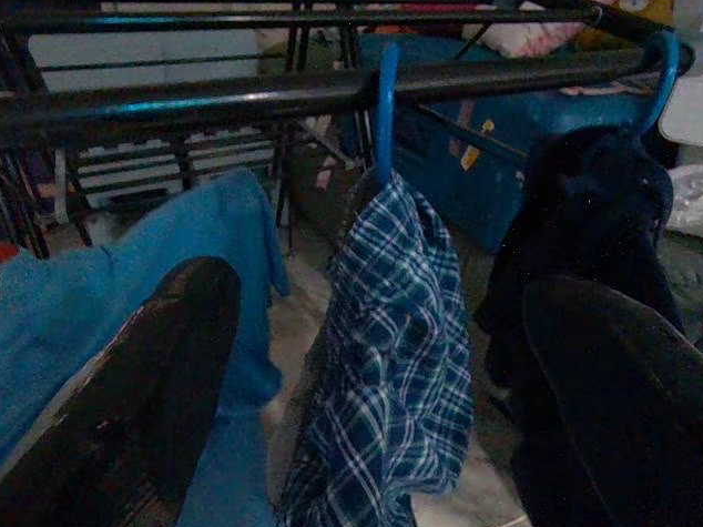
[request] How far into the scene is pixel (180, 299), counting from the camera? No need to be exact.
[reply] About 8 cm
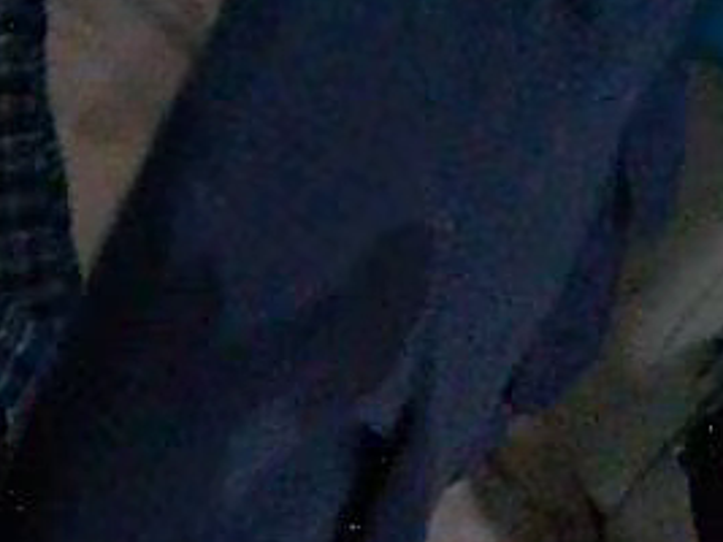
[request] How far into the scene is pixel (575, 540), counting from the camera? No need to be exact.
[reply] About 91 cm
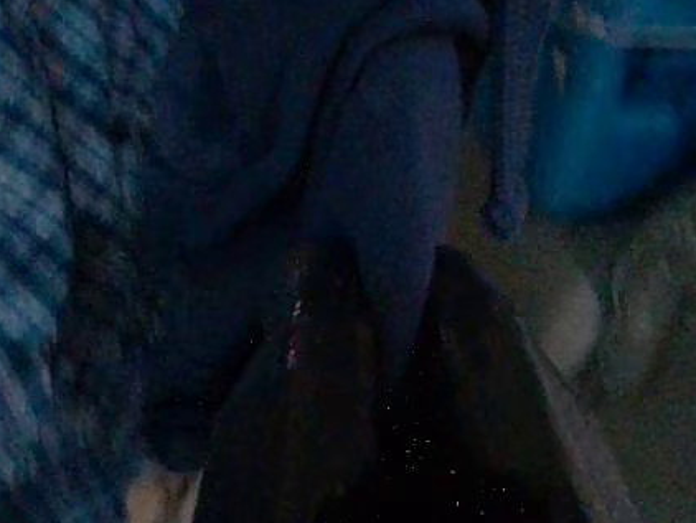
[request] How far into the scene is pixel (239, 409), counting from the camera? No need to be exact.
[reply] About 6 cm
